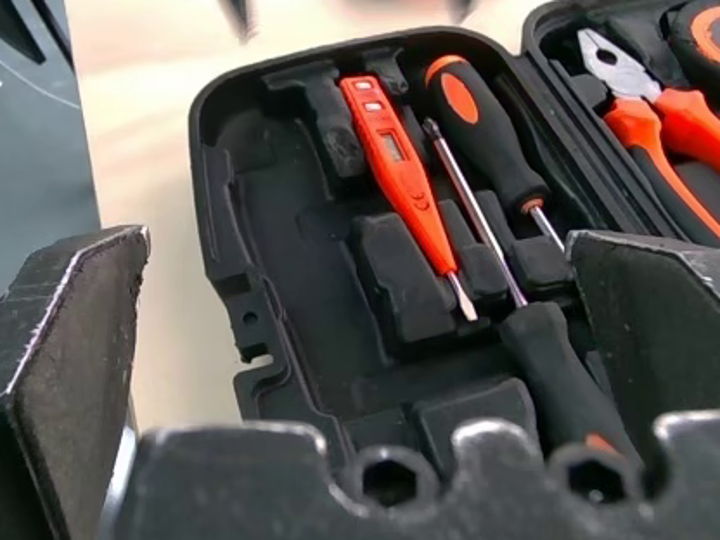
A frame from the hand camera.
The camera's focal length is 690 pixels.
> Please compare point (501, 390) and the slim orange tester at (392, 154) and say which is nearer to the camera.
Point (501, 390) sits closer.
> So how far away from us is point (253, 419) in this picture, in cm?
The camera is 19.9 cm from point (253, 419).
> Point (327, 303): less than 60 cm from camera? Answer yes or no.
yes
